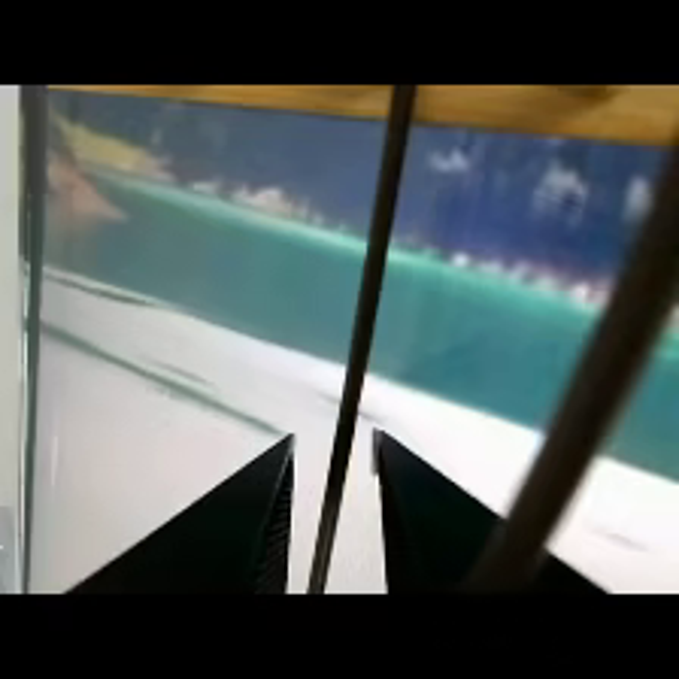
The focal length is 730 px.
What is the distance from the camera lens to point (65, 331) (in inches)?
9.95

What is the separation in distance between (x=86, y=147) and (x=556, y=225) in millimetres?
150

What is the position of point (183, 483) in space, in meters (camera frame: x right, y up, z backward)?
(-0.043, -0.043, -0.235)

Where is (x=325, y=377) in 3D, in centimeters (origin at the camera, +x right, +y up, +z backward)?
(0.2, -0.7, -19.9)

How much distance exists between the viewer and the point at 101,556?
0.869 feet

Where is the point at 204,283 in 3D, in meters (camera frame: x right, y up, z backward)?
(-0.033, 0.020, -0.215)

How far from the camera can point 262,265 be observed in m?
0.20

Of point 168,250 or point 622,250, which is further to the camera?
point 168,250

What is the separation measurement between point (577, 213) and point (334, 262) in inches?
2.44

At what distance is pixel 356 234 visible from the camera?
18.6 centimetres

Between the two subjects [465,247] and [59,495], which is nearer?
[465,247]

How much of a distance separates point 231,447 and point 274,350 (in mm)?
36

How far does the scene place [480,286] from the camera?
0.17 m

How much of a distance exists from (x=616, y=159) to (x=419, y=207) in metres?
0.04

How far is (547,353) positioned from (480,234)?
0.103 ft

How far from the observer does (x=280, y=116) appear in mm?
192

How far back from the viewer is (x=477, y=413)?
0.18 meters

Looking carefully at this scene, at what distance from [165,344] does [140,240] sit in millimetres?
33

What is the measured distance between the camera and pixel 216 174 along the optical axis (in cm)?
20.6

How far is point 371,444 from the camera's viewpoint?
0.20m
